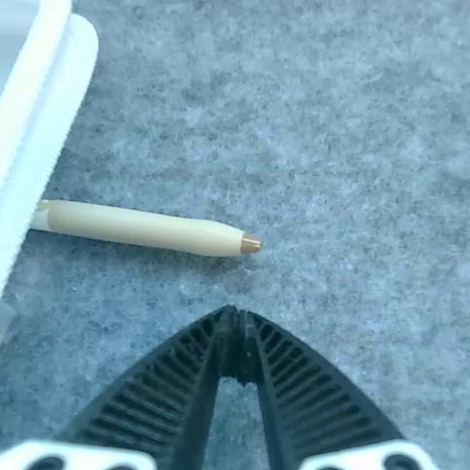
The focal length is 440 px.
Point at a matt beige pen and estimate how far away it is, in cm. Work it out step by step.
Position in the image: (77, 219)
Edges: (144, 245), (149, 212)
Apparent size = √((149 - 144)² + (245 - 212)²) = 33 px
Real size ≈ 1.1 cm
Distance from the camera = focal length · real size / apparent size = 440 · 1.1 / 33 = 14.7 cm
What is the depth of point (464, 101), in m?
0.154
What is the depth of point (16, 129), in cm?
9.9
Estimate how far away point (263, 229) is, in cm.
14.5
